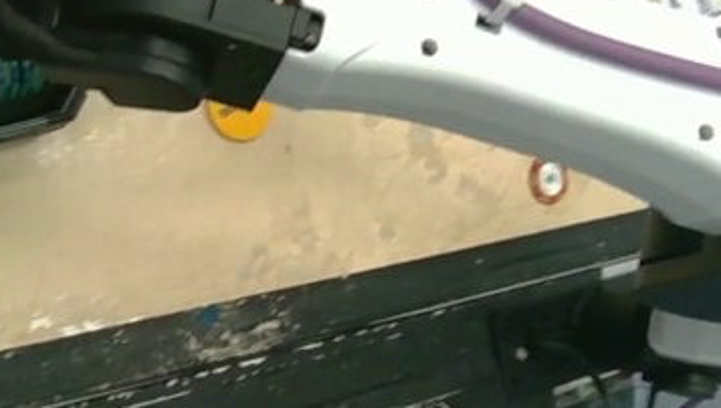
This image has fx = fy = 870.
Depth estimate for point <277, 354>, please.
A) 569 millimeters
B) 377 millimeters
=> A) 569 millimeters
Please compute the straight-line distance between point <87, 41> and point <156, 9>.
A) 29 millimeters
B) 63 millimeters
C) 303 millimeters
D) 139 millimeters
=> A) 29 millimeters
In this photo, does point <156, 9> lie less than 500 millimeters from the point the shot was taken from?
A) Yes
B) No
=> A) Yes
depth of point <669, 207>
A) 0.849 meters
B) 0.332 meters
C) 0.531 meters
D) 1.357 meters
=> B) 0.332 meters
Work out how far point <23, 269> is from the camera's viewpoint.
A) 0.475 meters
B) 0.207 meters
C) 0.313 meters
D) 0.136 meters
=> A) 0.475 meters
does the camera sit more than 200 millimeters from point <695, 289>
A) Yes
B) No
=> A) Yes
